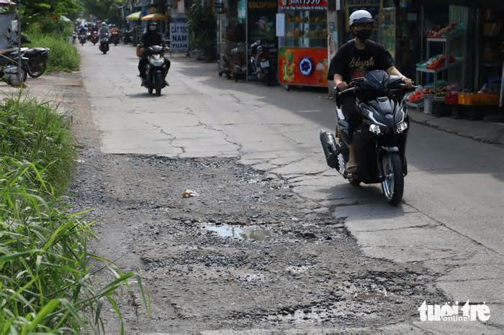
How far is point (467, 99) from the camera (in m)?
14.125
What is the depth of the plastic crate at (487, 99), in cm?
1400.0
